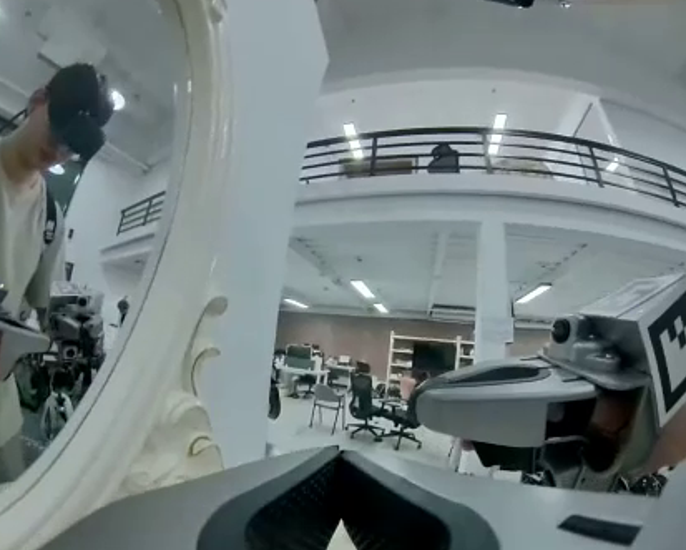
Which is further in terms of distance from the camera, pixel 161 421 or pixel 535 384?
pixel 161 421

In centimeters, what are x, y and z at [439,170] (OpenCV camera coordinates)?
(111.5, -125.6, 281.6)

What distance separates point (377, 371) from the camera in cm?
490.9

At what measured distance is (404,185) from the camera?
2.489m

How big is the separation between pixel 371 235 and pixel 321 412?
2935mm

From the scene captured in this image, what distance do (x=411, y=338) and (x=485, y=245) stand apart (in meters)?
3.253

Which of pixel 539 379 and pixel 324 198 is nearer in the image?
pixel 539 379

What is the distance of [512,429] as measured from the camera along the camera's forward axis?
0.098 metres

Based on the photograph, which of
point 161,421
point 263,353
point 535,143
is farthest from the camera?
point 535,143

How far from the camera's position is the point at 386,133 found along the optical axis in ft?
10.414

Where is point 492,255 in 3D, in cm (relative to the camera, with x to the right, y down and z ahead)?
(135.5, -21.7, 210.8)

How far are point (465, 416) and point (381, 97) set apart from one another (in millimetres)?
5110

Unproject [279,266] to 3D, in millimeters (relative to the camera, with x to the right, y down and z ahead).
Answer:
(-130, -19, 513)

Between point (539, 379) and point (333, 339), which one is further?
point (333, 339)

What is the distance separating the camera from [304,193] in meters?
2.796

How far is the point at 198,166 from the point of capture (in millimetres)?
262

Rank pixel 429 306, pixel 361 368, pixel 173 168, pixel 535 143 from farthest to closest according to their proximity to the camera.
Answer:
pixel 429 306
pixel 361 368
pixel 535 143
pixel 173 168

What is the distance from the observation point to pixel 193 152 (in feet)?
0.861

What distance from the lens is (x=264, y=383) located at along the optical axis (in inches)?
17.53

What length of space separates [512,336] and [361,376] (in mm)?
2317

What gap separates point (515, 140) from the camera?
2.743 meters

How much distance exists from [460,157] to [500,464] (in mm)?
3370

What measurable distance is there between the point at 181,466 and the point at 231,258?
0.266 meters
